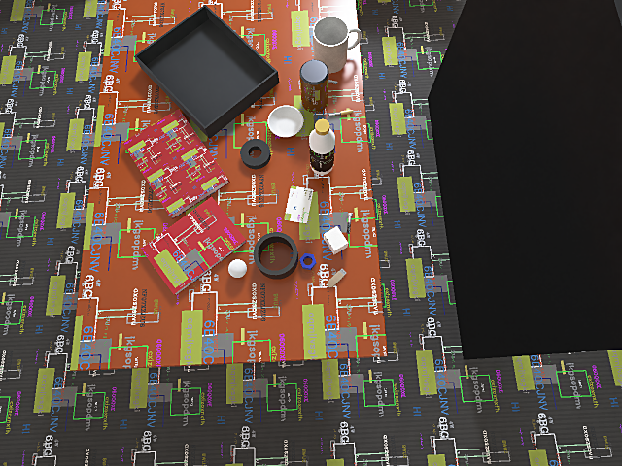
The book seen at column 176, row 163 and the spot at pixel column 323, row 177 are 34.8 cm apart.
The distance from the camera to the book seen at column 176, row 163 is 106.3 cm.
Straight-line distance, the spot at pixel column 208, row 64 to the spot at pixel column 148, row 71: 15.1 cm.
